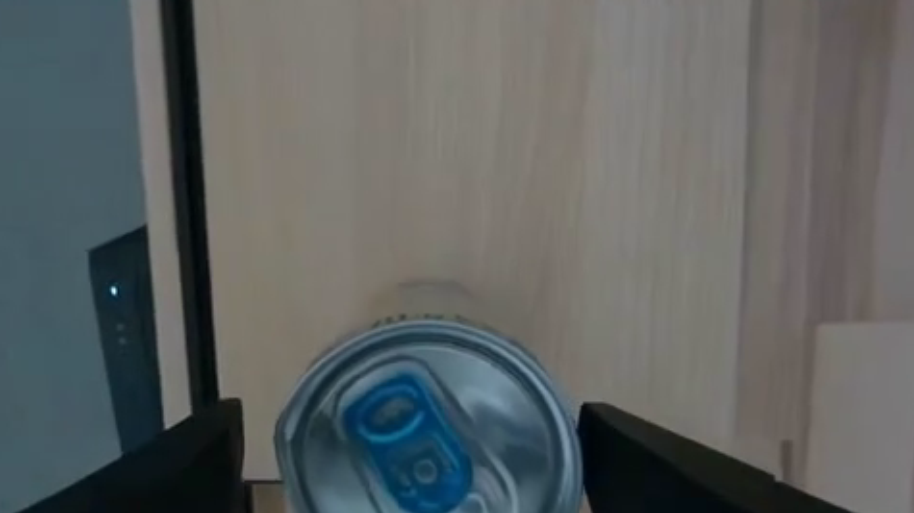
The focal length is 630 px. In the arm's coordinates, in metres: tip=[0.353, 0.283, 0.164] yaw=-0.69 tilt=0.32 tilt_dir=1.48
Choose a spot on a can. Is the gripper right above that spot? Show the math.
Can: pixel (426, 437)
Where the gripper would land: (429, 435)
Offset right in the image ≈ 0.000 m
Offset up in the image ≈ 0.001 m
Image right, in the arm's axes = (cos(yaw), sin(yaw)) = (cos(-0.69), sin(-0.69)) = (0.771, -0.637)
Image up, in the arm's axes = (-sin(yaw), cos(yaw)) = (0.637, 0.771)
Move = offset right × image right + offset up × image up = 0.000 × (0.771, -0.637) + 0.001 × (0.637, 0.771) = (0.001, 0.001) m
New position = tip + move = (0.353, 0.283) + (0.001, 0.001) = (0.354, 0.284) m
Length of the move = √(0.001² + 0.001²) = 0.001 m
Lined up (within 0.02 m)? 0.001 < 0.02, so yes
